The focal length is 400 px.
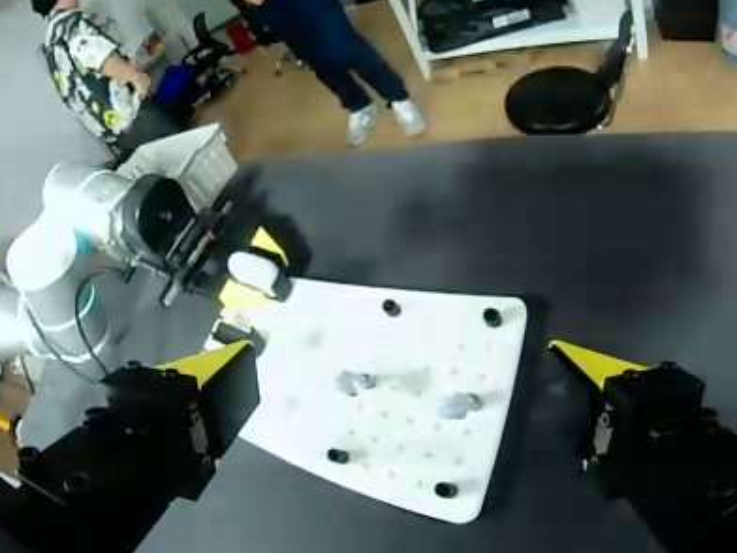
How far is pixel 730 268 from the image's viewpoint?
0.643ft

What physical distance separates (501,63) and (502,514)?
205.0 centimetres

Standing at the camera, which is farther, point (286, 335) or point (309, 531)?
point (286, 335)

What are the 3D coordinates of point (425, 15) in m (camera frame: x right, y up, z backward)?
(0.265, 1.305, -1.684)

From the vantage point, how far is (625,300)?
233mm

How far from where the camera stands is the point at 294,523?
258 millimetres

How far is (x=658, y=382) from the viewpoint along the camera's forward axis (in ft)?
0.218

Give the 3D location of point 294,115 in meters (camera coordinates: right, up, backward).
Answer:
(-0.500, 1.018, -2.396)

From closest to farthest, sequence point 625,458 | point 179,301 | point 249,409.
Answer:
point 625,458 → point 249,409 → point 179,301

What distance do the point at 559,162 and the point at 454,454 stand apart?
26.3 centimetres

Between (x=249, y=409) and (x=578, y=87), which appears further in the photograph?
(x=578, y=87)

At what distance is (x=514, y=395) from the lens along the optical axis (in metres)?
0.242

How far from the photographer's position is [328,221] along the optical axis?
42.6cm

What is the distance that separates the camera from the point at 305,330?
1.131 ft

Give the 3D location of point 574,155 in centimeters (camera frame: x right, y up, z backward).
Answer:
(18.8, 10.7, -31.7)

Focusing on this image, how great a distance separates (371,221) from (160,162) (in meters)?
0.583

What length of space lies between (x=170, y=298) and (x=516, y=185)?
1.137 ft

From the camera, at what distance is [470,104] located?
166.2cm

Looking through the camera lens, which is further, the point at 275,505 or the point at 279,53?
the point at 279,53

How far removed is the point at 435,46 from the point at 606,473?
2.099 m

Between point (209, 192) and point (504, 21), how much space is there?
5.572ft

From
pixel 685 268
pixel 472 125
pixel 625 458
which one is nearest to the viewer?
pixel 625 458

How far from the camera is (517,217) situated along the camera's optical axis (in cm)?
31.4
